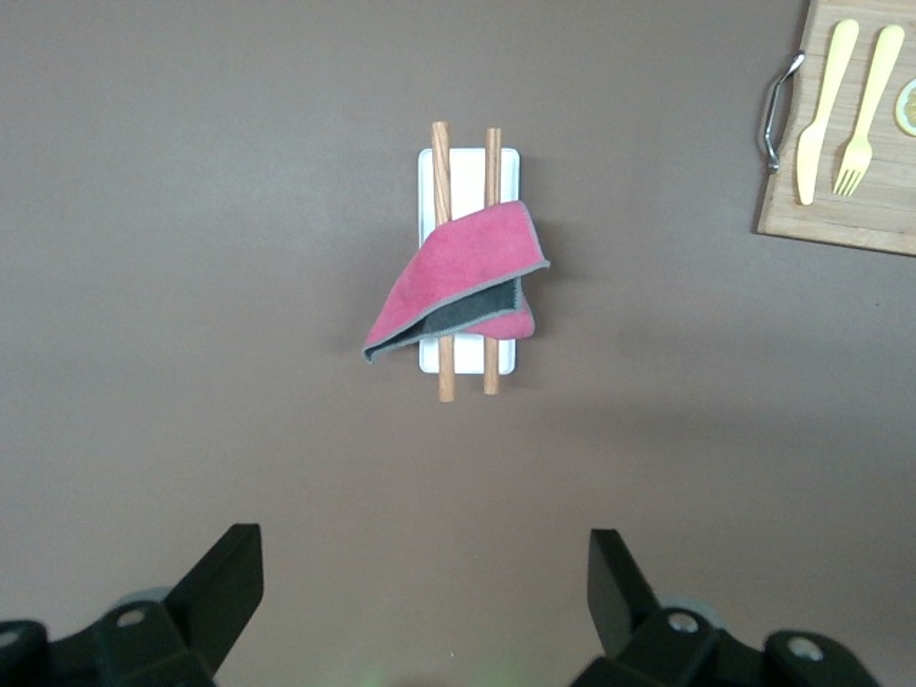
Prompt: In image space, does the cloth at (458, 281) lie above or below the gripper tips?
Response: above

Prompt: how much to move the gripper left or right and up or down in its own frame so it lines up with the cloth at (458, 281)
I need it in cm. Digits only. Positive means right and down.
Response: (0.6, -9.3)

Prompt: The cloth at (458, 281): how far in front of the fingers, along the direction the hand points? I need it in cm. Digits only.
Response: 31.8

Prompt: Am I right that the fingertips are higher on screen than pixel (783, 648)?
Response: yes

